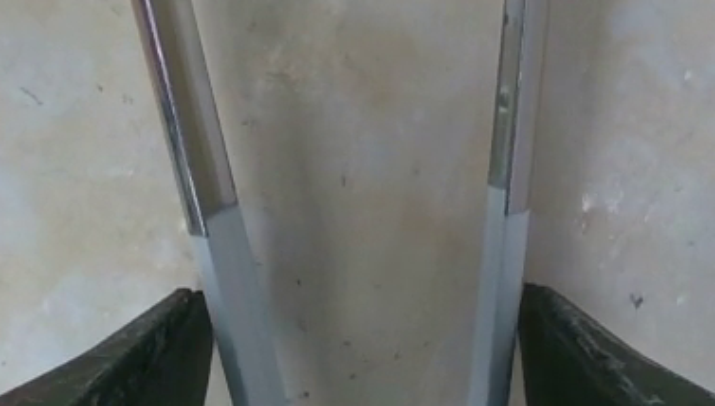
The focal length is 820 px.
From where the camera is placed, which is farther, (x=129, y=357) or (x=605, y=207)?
(x=605, y=207)

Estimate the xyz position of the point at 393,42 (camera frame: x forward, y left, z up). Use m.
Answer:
(0.143, -0.006, 0.028)

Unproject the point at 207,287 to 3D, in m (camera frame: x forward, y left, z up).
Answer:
(0.153, 0.028, -0.016)

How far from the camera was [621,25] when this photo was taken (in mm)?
140

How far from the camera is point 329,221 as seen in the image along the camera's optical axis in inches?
5.90

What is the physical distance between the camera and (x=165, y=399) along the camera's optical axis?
12.1cm

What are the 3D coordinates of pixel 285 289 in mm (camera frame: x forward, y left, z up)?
(153, 13, -16)

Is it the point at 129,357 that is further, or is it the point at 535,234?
the point at 535,234

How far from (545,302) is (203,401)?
0.206 ft

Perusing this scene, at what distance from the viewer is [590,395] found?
0.104 meters

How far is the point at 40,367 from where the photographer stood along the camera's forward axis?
0.523 feet

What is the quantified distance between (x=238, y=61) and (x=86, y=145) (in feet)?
0.105

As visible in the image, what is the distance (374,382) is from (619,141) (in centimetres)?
6.3

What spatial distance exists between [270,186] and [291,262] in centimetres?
1.5

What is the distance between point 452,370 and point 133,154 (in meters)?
0.071

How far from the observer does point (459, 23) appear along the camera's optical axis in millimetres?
141

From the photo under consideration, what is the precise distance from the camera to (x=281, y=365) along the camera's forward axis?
156mm

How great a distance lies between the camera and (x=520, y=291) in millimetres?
150

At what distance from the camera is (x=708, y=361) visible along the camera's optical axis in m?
0.151
